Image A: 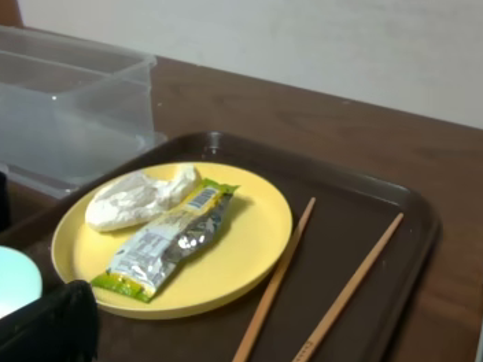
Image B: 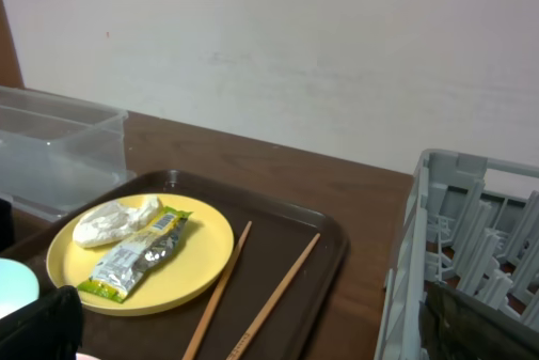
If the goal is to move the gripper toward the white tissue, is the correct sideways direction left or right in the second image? left
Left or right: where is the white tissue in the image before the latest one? left
